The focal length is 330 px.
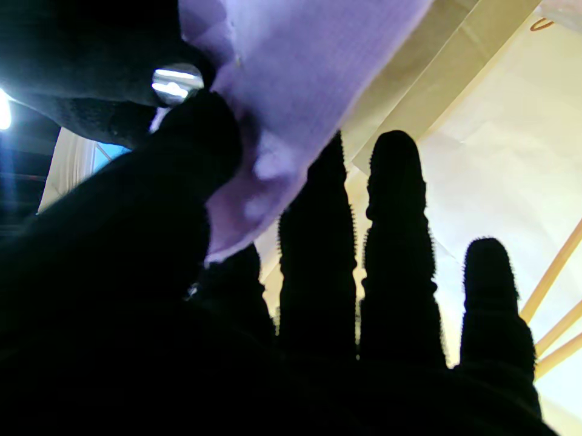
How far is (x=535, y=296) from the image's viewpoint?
391 mm

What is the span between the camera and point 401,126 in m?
0.31

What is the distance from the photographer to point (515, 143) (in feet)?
1.42

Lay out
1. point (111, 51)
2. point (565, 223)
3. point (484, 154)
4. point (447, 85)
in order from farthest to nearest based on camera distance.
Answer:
point (484, 154) > point (565, 223) > point (447, 85) > point (111, 51)

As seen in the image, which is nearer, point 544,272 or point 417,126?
point 417,126

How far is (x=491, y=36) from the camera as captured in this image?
0.29 metres

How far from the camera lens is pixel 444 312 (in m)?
0.43

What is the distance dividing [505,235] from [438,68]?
26.2cm

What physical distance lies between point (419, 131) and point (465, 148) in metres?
0.19

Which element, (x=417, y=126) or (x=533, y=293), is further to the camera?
(x=533, y=293)

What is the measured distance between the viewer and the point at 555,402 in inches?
14.13

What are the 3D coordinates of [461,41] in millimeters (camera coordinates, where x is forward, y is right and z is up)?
(273, 147, 152)

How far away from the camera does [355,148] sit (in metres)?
0.28

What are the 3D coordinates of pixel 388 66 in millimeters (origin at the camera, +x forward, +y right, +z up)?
(267, 81, 125)

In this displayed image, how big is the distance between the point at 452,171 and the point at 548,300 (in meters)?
0.21

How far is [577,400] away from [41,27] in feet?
1.76

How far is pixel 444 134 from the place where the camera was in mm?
494
